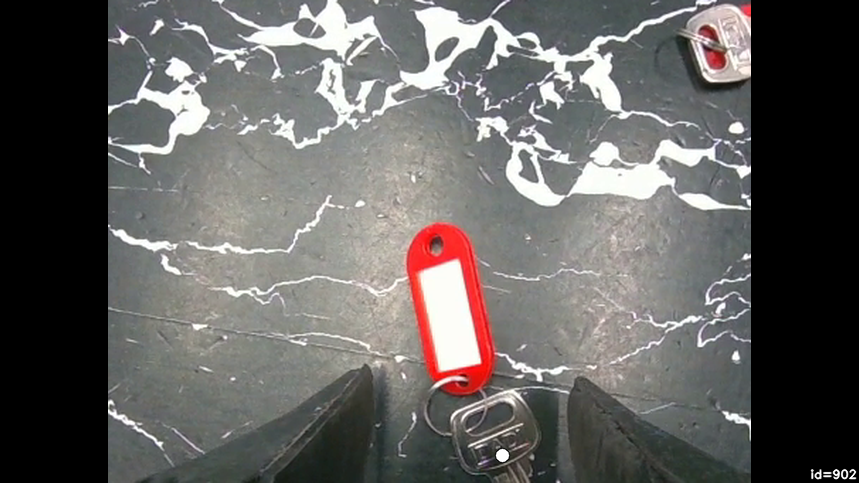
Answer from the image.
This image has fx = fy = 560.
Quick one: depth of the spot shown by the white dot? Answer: 16.1 centimetres
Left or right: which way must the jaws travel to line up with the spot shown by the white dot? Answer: right
